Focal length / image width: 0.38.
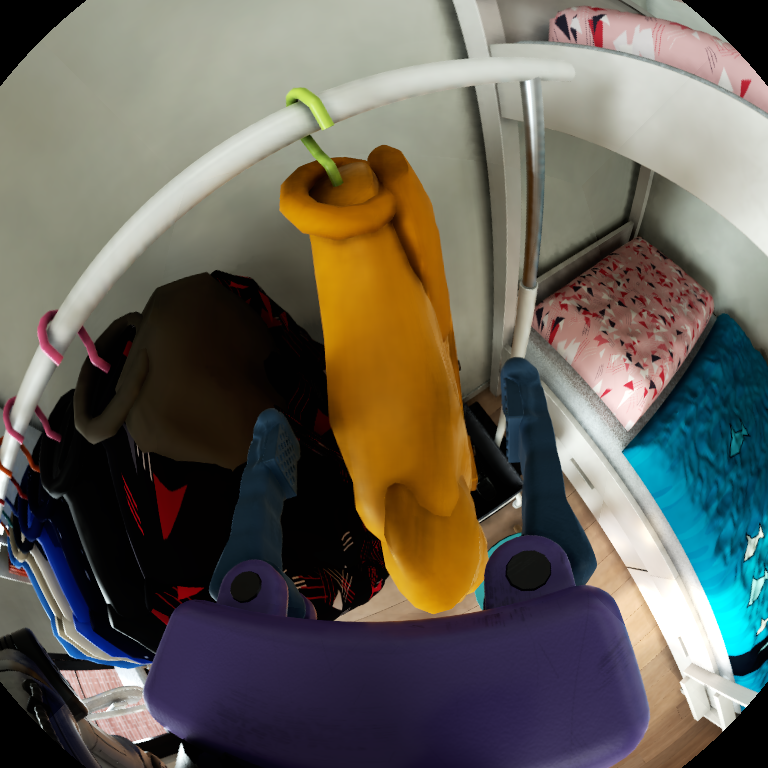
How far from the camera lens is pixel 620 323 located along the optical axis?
2.292 ft

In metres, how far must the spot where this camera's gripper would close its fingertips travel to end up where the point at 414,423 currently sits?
0.013

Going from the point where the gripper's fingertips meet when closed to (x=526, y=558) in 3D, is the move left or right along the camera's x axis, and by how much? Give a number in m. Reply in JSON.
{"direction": "right", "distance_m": 0.024}

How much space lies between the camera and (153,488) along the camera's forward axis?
0.151 metres

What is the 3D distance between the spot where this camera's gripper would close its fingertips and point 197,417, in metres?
0.164

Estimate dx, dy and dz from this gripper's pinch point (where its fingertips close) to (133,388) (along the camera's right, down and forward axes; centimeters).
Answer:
(-17.1, -0.9, 1.0)

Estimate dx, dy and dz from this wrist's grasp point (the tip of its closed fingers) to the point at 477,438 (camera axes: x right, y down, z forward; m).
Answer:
(0.357, 0.199, 0.945)

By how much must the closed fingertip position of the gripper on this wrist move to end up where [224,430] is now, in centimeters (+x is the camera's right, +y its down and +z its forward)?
(-14.1, 2.8, 8.9)

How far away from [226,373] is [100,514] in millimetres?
188

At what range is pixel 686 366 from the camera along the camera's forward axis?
673 millimetres

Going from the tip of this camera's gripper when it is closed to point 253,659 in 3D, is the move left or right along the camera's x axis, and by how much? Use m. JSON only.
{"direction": "left", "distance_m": 0.025}

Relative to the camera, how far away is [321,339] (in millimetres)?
726

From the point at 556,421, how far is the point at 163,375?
1116 millimetres

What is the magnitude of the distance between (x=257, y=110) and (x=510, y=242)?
63.9 centimetres

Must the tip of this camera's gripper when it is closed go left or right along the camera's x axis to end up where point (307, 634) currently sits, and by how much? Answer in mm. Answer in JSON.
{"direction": "left", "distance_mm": 16}

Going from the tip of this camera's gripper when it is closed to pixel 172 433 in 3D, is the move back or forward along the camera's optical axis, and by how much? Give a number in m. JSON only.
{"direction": "forward", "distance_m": 0.033}

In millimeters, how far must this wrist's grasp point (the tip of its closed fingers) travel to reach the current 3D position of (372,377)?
18

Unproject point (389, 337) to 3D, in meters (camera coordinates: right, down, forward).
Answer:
(0.003, -0.022, 0.135)

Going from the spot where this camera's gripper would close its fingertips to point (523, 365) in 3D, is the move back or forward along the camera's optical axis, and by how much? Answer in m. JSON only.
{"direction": "back", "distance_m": 0.025}

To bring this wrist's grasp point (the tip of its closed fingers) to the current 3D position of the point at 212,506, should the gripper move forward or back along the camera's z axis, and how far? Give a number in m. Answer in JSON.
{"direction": "forward", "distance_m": 0.063}
